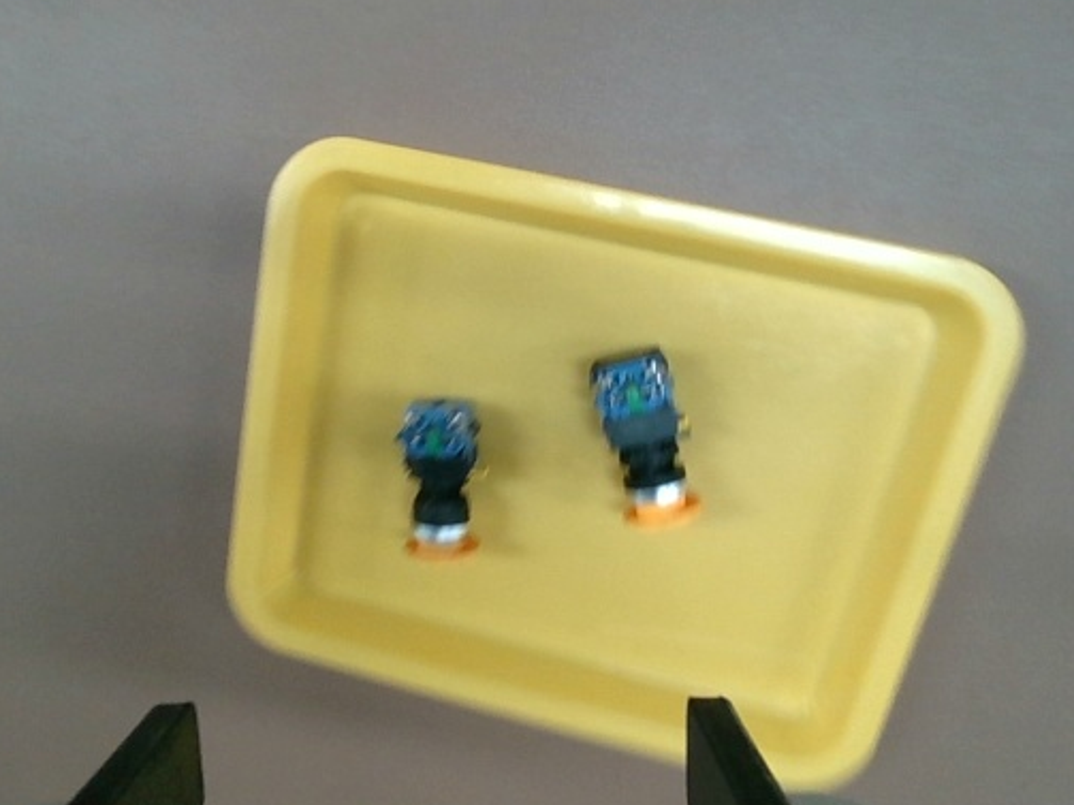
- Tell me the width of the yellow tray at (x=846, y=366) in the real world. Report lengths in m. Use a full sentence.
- Measured across, the yellow tray at (x=846, y=366) comes to 0.339 meters.
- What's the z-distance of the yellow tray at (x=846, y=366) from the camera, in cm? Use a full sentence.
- The camera is separated from the yellow tray at (x=846, y=366) by 38.0 centimeters.
